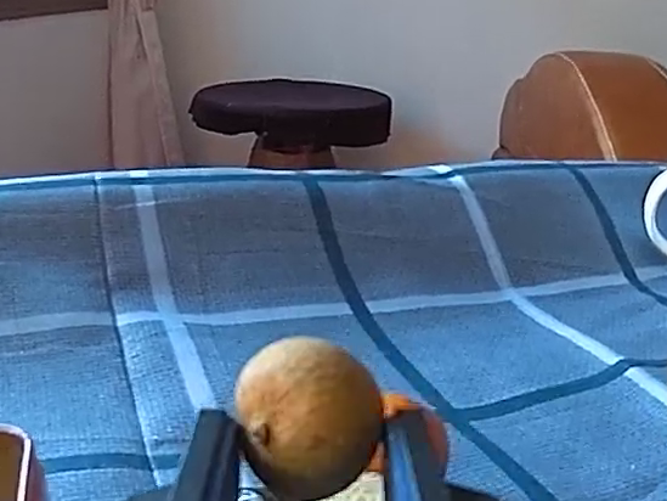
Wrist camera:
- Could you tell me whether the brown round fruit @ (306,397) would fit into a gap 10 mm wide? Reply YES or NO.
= NO
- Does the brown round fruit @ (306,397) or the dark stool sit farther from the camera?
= dark stool
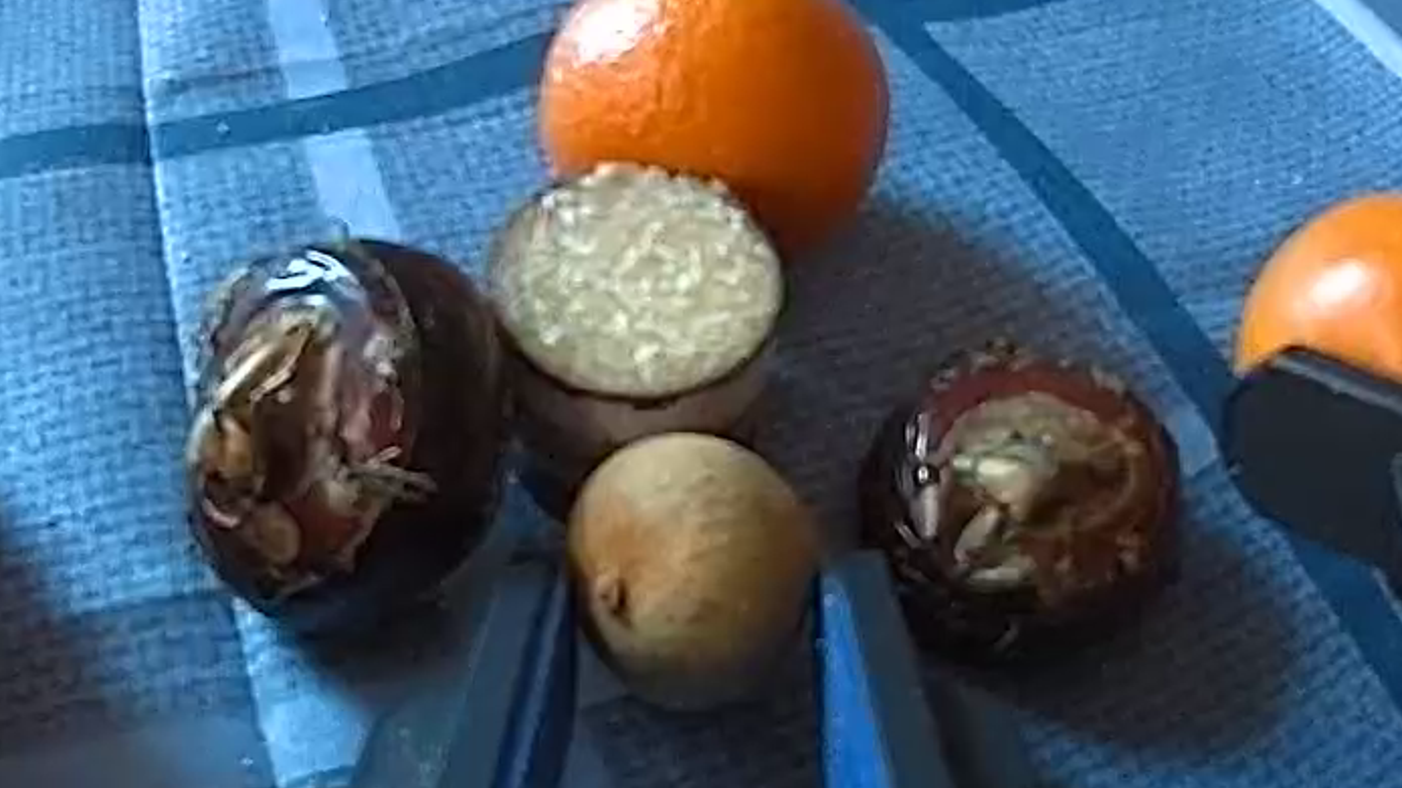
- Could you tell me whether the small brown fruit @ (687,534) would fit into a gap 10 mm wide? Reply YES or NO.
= NO
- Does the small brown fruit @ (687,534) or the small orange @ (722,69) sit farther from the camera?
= small orange
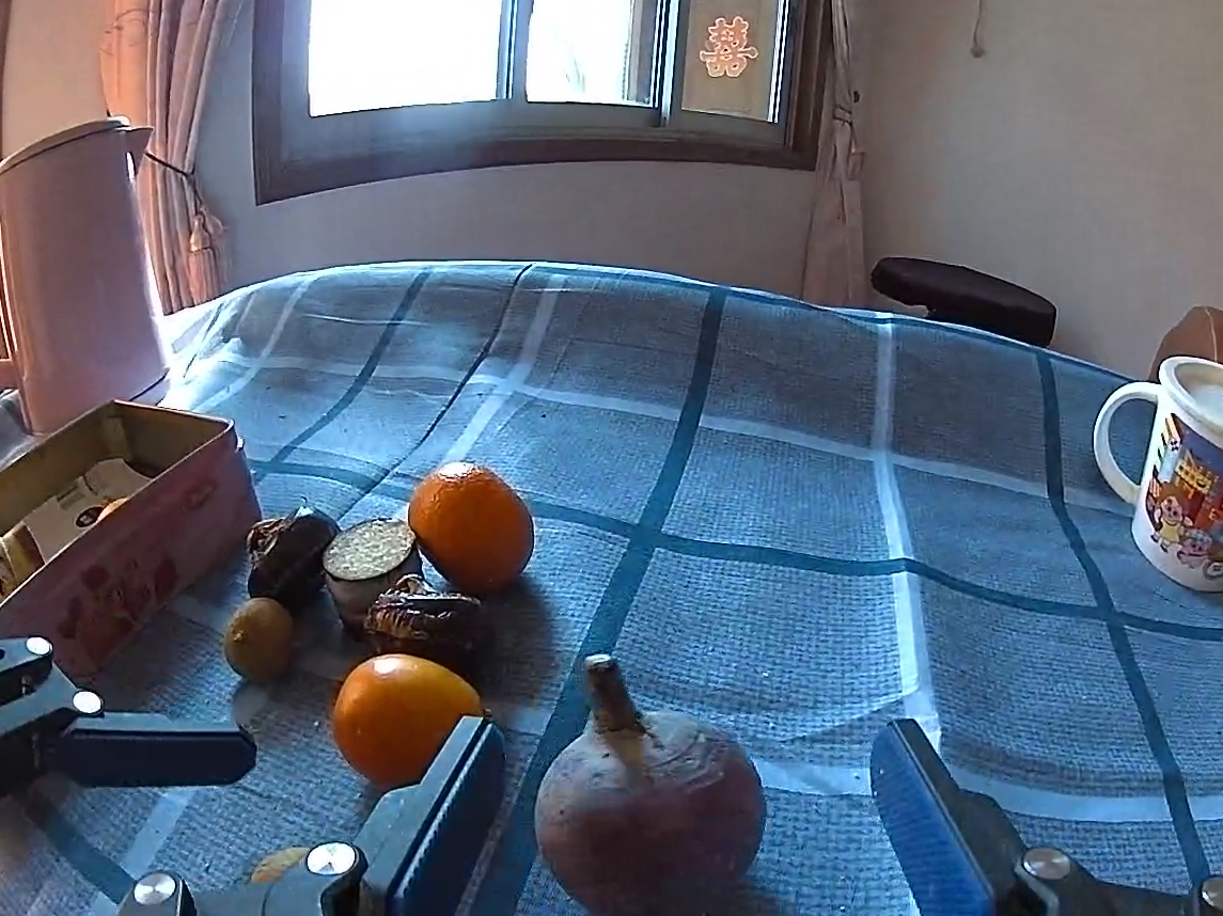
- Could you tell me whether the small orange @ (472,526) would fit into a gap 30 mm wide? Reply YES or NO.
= NO
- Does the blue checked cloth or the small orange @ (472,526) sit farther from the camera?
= blue checked cloth
